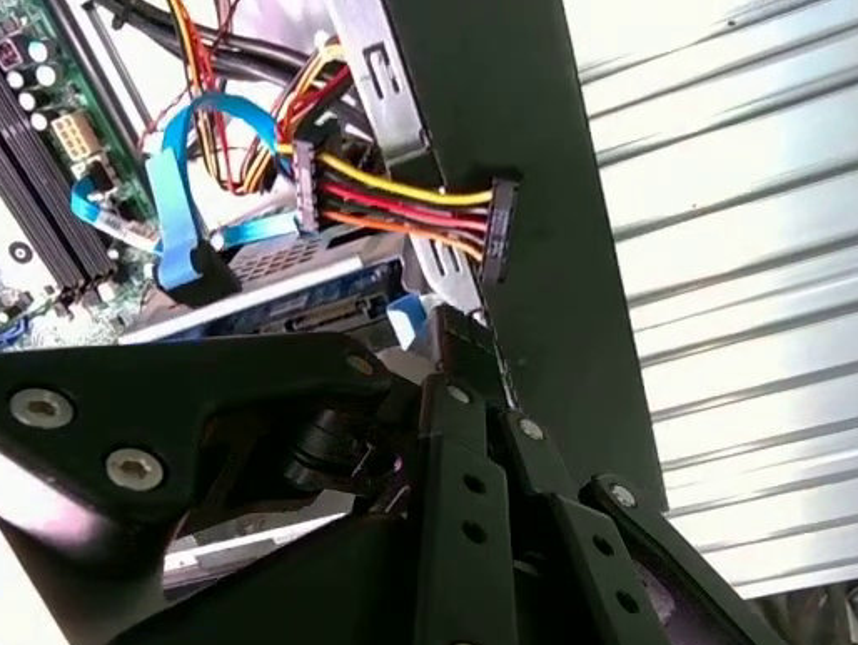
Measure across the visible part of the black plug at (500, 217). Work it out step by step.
Physical size ≈ 2.4 cm
Edges: (492, 285), (506, 178)
Size in the image = √((506 - 492)² + (285 - 178)²) = 108 px
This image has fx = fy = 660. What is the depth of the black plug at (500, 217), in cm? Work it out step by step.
Depth = focal length × physical size / size in the image = 660 × 2.4 / 108 = 14.7 cm
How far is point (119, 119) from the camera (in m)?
0.310
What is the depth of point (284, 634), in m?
0.068
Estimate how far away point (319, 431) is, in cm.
11.0
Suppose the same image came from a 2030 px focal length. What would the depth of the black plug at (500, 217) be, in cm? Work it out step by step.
Depth = focal length × physical size / size in the image = 2030 × 2.4 / 108 = 45.1 cm
